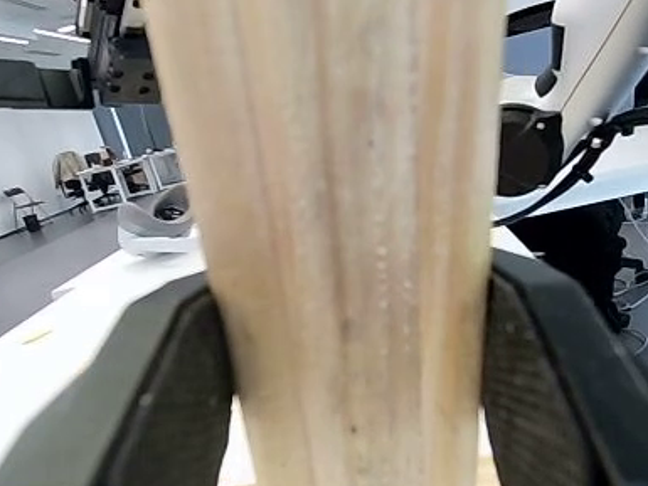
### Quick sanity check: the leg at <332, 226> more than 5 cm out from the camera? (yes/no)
yes

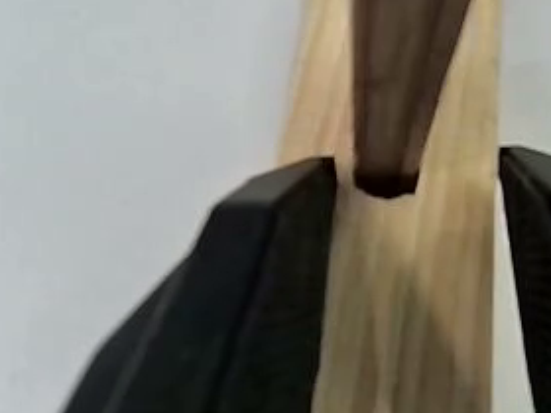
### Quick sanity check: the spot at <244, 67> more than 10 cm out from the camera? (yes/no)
yes

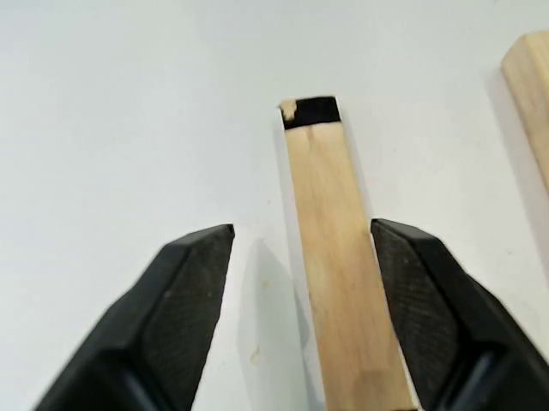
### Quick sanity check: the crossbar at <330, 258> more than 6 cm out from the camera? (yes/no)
yes

